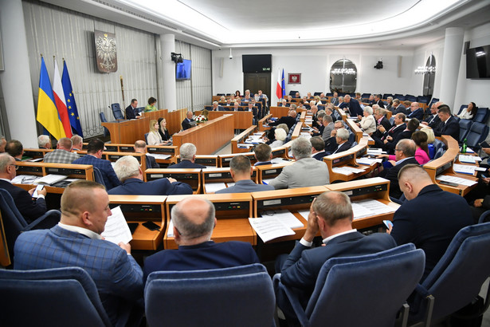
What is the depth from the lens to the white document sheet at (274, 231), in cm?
251.2
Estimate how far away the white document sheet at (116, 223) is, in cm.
239.6
